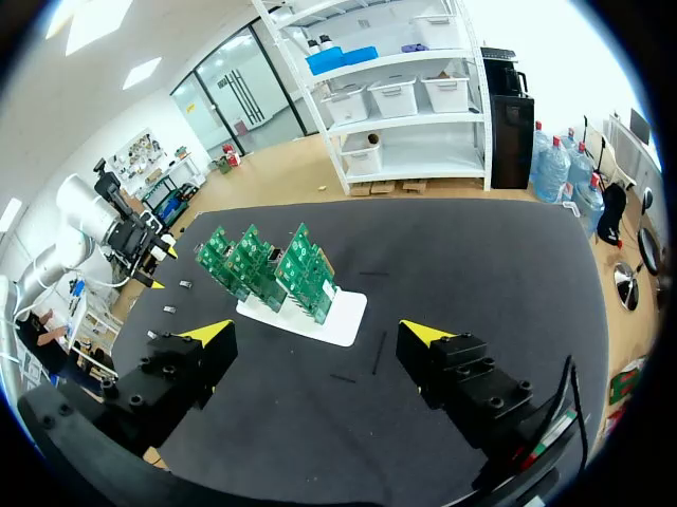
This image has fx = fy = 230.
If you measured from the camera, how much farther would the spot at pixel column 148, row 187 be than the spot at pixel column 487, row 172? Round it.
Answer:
6ft
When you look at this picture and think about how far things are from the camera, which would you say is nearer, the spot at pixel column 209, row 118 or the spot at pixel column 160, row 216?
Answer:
the spot at pixel column 160, row 216
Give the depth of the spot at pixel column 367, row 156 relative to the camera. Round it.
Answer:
5ft
